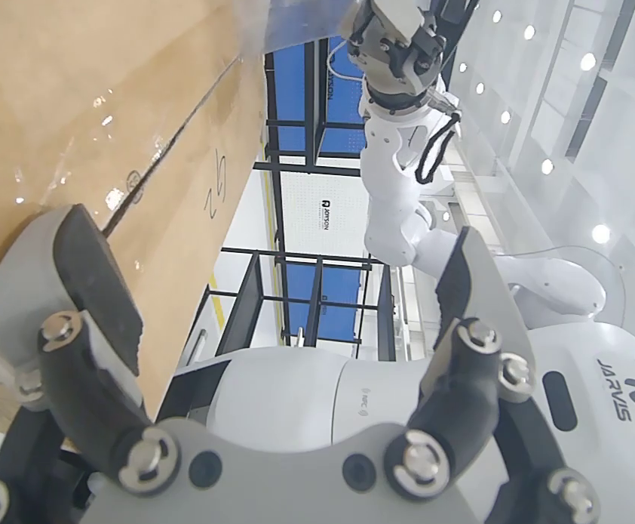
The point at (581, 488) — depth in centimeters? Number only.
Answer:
7
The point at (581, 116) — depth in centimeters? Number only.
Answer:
412
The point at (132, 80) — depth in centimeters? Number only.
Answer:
13
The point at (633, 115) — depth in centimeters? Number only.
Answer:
363
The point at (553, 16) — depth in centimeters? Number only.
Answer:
423
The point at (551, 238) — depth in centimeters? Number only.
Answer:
444
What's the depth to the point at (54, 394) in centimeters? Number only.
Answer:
6
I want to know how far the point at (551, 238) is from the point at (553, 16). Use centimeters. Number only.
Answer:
275
